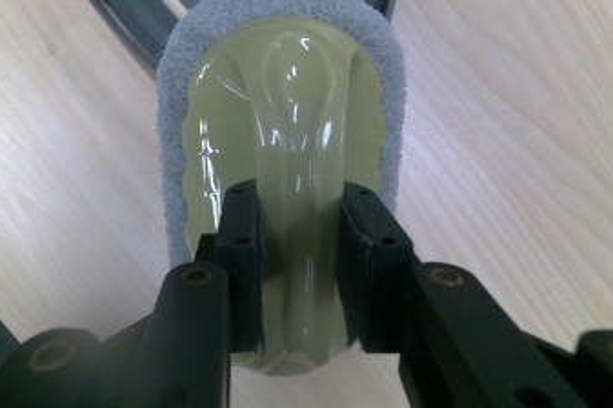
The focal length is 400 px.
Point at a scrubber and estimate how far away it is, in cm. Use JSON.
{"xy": [282, 66], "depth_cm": 9.5}
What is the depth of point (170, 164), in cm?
13.8
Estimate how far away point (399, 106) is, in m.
0.133
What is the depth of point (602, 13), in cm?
21.9
